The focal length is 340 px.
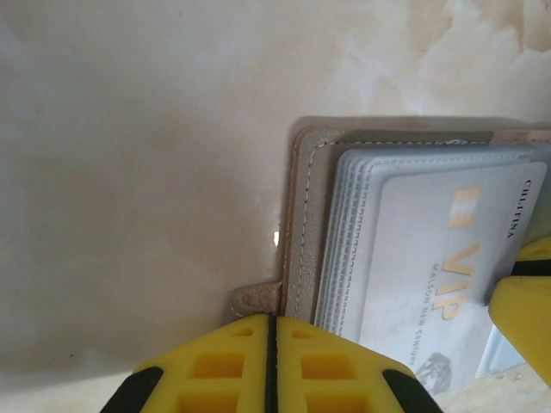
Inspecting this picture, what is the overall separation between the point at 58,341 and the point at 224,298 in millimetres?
39

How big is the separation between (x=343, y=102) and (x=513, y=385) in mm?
181

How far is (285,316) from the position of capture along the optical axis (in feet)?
0.294

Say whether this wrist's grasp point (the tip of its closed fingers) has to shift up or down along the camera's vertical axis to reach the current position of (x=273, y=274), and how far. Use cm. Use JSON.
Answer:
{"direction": "up", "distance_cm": 1.7}

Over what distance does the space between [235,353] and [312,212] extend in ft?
0.122

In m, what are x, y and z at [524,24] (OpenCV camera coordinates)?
(0.066, -0.048, 0.087)

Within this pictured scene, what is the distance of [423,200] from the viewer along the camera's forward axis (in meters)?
0.085

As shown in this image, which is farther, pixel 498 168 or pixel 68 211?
pixel 498 168

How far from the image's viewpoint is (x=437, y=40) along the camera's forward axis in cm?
8.0

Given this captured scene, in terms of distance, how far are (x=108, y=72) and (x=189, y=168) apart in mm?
23

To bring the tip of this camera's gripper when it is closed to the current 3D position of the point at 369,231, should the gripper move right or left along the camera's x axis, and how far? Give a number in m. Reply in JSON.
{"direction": "right", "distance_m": 0.024}

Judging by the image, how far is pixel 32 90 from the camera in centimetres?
5.8

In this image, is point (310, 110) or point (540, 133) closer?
point (310, 110)

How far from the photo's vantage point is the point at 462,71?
0.282ft

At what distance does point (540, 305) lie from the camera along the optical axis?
0.090 m

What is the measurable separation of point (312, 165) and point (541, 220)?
9.1 cm

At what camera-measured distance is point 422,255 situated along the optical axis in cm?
9.2

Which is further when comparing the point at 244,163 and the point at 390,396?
the point at 244,163

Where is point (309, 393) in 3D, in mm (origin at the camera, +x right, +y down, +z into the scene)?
(7, 32, 58)

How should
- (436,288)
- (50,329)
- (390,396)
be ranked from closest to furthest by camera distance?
1. (390,396)
2. (50,329)
3. (436,288)

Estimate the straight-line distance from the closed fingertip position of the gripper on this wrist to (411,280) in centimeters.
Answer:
4.2

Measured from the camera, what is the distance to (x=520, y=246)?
0.342 feet

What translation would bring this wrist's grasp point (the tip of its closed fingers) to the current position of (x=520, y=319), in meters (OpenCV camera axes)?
(0.072, -0.002, 0.003)

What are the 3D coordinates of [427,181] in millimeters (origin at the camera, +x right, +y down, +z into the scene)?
(39, -7, 83)

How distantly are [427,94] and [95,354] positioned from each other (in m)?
0.105

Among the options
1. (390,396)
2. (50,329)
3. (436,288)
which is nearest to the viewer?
(390,396)

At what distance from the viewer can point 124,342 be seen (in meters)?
0.084
